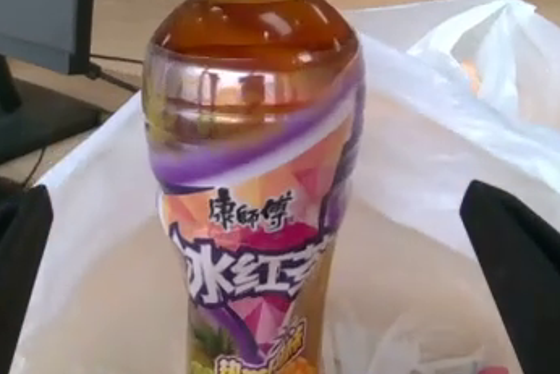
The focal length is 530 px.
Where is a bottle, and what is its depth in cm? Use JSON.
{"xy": [253, 67], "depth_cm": 12.5}
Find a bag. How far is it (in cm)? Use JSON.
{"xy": [512, 125], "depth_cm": 19.2}
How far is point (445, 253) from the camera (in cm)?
26.0
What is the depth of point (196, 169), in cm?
13.6
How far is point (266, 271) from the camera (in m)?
0.15
